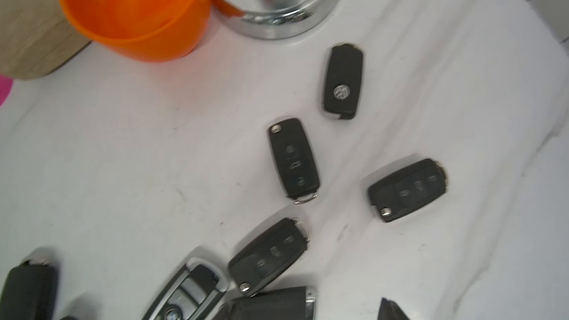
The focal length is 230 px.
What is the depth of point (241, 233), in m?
0.206
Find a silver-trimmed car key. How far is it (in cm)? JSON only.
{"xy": [275, 319], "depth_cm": 18.1}
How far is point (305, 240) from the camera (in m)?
0.191
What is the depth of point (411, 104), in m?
0.222
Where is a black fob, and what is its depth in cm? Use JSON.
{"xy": [268, 258], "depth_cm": 18.6}
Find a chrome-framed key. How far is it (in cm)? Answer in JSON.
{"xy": [181, 308], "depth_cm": 18.0}
